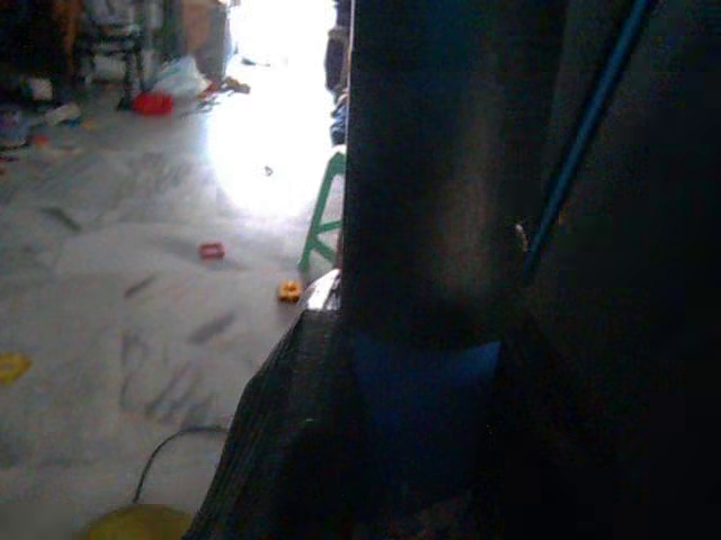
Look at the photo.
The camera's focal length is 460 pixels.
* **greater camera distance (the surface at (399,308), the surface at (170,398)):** the surface at (170,398)
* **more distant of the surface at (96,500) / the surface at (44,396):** the surface at (44,396)
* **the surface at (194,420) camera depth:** 94.4 centimetres
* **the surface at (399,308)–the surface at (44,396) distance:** 111.9 centimetres
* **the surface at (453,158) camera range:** 5.6 centimetres
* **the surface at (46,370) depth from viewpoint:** 98.5 centimetres
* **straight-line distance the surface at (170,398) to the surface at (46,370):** 27.7 centimetres
